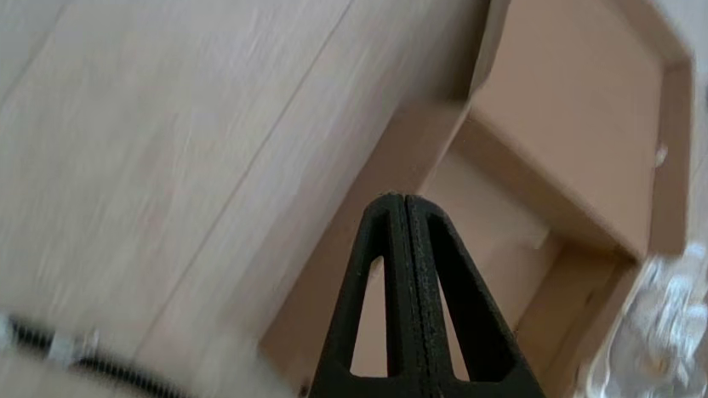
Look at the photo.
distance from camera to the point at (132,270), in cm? That's 50.6cm.
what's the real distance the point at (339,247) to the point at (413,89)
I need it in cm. I'd say 19.6cm.
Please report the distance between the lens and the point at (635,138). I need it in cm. 68.5cm, roughly.
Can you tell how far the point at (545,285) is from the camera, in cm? 73.2cm from the camera.
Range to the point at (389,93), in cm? Estimated at 60.0cm.
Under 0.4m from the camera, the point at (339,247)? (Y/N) N.
